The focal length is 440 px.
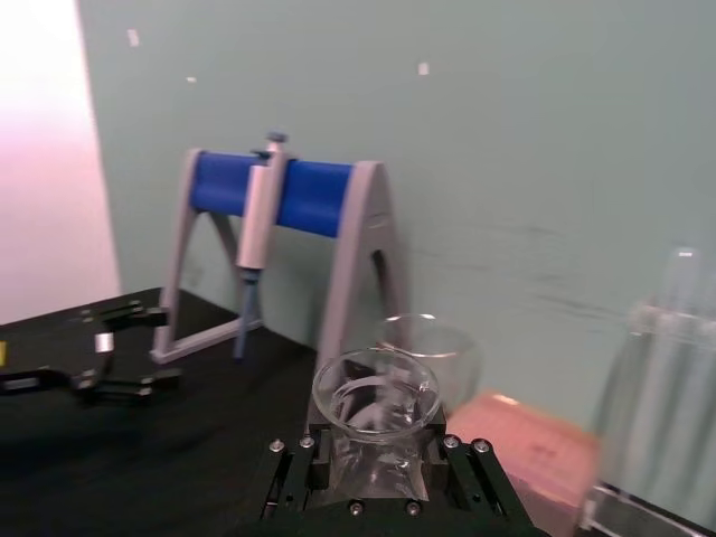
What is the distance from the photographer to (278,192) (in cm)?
44.3

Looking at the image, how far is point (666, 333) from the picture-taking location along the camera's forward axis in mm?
316

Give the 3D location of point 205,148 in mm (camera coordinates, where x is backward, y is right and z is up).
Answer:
(-703, -240, 193)

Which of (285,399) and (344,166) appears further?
(285,399)

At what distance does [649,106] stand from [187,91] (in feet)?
2.097

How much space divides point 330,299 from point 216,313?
408mm

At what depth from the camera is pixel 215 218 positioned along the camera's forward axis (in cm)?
60.7

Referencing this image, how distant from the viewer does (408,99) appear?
0.447 m

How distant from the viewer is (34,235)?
0.904 metres

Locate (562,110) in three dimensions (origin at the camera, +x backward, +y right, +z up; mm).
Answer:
(-357, 169, 129)

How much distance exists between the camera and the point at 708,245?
0.313 meters

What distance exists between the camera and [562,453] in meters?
0.355

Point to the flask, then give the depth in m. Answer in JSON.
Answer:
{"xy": [375, 394], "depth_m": 0.166}

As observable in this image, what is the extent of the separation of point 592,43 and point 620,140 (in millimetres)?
77

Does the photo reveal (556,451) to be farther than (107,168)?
No

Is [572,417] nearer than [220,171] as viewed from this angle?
Yes

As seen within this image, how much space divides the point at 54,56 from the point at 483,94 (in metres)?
0.880

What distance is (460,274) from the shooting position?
0.453 meters
